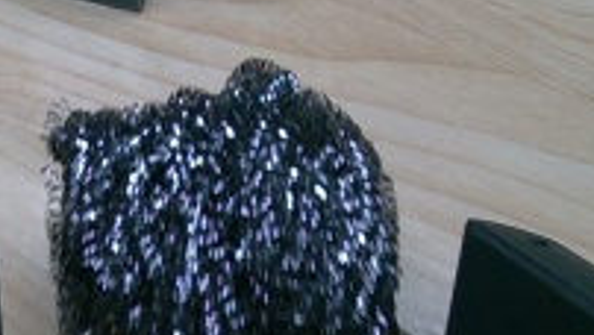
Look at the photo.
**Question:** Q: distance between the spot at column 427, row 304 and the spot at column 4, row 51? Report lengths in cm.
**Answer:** 12.2

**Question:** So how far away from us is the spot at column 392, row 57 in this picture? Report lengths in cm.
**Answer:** 17.9

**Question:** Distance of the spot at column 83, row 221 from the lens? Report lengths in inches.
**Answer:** 3.6

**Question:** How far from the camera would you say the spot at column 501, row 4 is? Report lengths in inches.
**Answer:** 7.7

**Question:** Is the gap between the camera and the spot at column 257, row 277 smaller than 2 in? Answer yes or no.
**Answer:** No.

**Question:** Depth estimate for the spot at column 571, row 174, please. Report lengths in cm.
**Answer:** 16.4

